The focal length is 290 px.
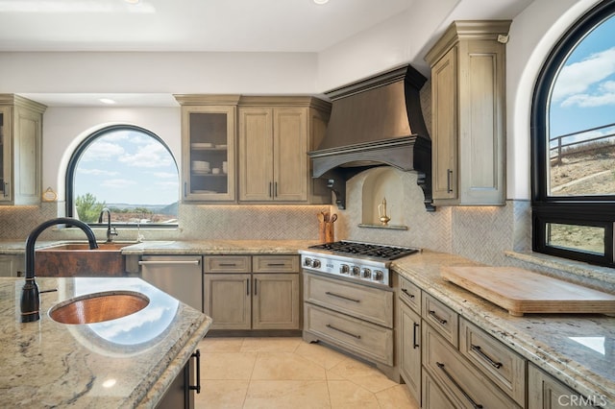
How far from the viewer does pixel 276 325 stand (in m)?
2.96

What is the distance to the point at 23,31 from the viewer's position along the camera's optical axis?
2781 millimetres

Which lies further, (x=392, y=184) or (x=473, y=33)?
(x=392, y=184)

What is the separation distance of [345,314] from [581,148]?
6.61 ft

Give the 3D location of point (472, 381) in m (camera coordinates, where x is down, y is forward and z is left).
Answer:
(0.82, 1.32, -0.76)

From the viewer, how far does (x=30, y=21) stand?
2633mm

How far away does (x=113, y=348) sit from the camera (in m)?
0.85

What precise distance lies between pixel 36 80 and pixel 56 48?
1.41 feet

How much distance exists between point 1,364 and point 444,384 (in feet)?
6.04

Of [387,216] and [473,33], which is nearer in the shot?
[473,33]

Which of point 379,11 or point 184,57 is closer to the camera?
point 379,11

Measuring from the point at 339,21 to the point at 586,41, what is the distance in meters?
1.81

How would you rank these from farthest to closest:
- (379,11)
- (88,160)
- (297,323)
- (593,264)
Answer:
(88,160), (297,323), (379,11), (593,264)

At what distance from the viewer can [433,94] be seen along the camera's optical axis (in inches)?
88.5

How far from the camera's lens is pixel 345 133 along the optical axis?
112 inches

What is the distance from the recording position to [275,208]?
3549mm

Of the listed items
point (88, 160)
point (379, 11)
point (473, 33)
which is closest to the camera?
point (473, 33)

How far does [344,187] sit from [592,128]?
2129 mm

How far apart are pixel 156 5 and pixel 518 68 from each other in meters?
2.84

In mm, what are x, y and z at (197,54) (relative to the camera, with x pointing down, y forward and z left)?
(-1675, 3186, 1226)

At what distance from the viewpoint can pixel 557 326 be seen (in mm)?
1085

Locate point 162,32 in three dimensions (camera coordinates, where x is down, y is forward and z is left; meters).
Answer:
(-1.69, 2.80, 1.42)

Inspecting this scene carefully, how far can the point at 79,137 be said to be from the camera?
3.70m
